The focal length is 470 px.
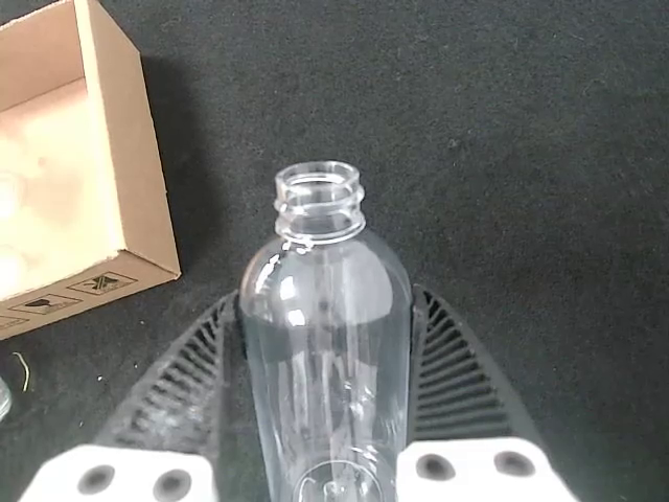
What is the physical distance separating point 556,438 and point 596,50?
18.5 centimetres

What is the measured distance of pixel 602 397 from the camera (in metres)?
0.194

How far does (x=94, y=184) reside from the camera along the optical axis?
27.4cm

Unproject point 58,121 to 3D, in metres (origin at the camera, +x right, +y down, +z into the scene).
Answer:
(-0.166, -0.076, 0.294)

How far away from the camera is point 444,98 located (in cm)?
24.7

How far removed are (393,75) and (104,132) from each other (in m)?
0.149

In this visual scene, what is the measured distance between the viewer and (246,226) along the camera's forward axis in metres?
0.249

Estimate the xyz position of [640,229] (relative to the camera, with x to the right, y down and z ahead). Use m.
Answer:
(0.137, -0.007, 0.209)

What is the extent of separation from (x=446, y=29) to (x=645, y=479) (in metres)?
0.229

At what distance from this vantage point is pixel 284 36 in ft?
0.919

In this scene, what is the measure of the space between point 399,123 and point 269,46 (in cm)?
9.5

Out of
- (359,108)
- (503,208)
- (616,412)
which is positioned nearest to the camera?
(616,412)

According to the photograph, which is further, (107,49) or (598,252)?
(107,49)

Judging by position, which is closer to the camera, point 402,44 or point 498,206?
point 498,206

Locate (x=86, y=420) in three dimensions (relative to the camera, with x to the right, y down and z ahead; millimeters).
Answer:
(-120, 87, 237)

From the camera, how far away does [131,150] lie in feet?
0.795

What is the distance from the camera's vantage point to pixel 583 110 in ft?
0.753

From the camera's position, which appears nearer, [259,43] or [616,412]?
[616,412]

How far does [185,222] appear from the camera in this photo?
258mm

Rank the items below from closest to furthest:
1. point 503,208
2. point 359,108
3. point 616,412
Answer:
1. point 616,412
2. point 503,208
3. point 359,108

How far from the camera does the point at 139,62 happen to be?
0.297 metres

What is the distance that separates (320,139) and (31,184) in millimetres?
176

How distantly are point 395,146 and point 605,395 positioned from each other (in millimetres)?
146
